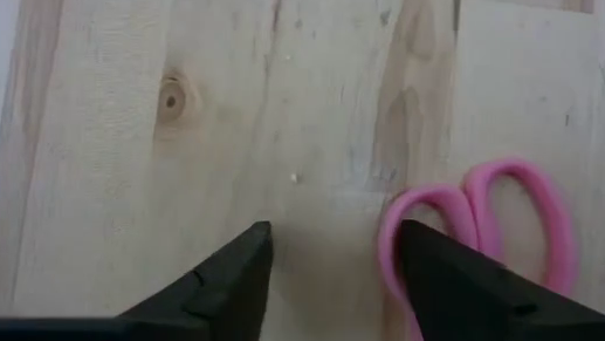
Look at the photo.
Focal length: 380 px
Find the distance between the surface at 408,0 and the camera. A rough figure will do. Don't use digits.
Four inches
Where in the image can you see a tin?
No tin in view
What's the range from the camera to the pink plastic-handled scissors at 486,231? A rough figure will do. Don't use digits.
Four inches
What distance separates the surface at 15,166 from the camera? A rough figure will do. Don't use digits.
Four inches
